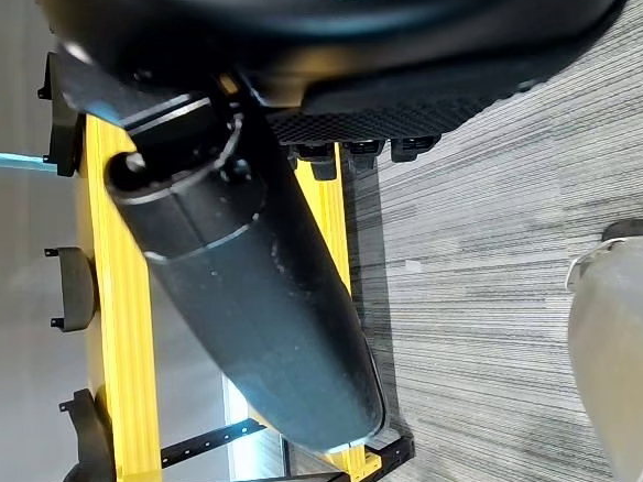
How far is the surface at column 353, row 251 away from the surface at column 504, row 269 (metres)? 0.407 m
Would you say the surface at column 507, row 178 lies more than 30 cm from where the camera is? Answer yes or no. yes
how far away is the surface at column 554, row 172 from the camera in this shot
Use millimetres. 569 mm
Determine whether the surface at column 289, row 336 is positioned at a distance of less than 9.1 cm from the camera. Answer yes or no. yes
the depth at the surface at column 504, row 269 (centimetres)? 62.7 cm
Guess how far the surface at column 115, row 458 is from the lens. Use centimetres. 44.4 cm
